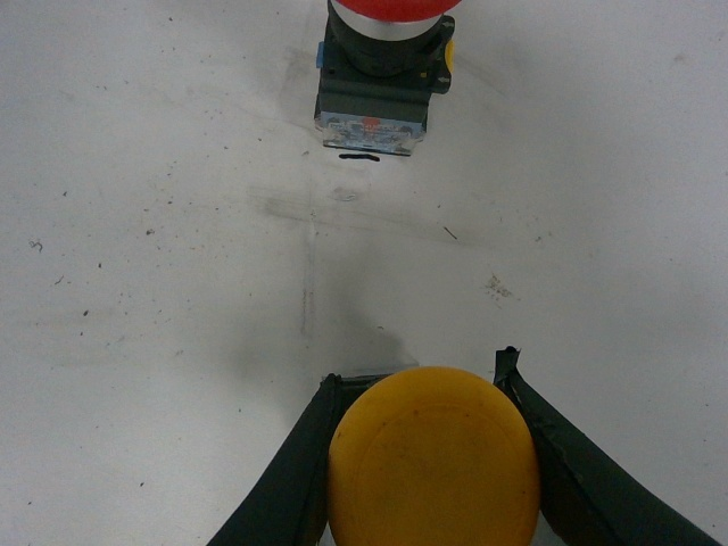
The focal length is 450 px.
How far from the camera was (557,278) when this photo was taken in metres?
0.161

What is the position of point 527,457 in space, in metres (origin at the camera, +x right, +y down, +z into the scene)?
(0.028, 0.031, 0.078)

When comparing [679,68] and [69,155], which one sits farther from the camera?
[679,68]

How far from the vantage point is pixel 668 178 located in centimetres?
17.1

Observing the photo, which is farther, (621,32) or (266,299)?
(621,32)

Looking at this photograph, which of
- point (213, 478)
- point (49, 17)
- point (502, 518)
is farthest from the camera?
point (49, 17)

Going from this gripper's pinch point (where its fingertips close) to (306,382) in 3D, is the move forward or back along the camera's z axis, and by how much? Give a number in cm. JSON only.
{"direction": "forward", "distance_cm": 5.0}

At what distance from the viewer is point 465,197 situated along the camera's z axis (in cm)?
16.4

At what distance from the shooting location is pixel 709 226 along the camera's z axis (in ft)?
0.553

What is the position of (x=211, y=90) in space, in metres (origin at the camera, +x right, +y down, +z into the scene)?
(-0.056, -0.069, 0.164)

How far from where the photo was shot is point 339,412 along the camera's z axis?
0.085 metres

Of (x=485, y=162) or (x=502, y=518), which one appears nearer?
(x=502, y=518)

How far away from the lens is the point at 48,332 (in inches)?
5.82

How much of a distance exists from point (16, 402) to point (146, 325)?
4.6 centimetres

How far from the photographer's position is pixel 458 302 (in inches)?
6.18

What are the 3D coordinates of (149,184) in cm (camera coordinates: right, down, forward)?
(-7.5, -3.3, 15.7)

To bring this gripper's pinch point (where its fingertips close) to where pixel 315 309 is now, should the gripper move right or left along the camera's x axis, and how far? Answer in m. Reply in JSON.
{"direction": "left", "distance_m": 0.025}

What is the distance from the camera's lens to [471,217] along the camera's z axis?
0.533 ft

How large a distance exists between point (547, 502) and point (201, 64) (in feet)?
0.569

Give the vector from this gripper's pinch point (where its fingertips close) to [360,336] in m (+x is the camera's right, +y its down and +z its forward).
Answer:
(-0.009, -0.003, 0.053)

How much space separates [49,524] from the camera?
0.455ft

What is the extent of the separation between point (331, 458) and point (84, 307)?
0.382 ft

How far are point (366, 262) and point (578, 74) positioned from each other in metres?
0.112

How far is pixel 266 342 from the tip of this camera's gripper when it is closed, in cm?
6.5

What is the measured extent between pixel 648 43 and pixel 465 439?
187mm

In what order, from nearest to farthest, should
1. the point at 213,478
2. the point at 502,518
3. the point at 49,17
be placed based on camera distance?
the point at 502,518 < the point at 213,478 < the point at 49,17

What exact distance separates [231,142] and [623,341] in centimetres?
15.6
